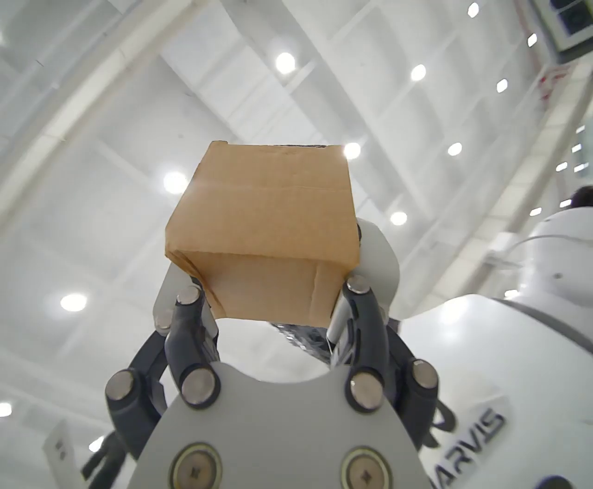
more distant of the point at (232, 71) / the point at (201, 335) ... The point at (232, 71).
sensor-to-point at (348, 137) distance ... 396 centimetres.
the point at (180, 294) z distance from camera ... 9 centimetres.
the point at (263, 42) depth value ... 302 centimetres.
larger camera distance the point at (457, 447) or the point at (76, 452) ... The point at (76, 452).
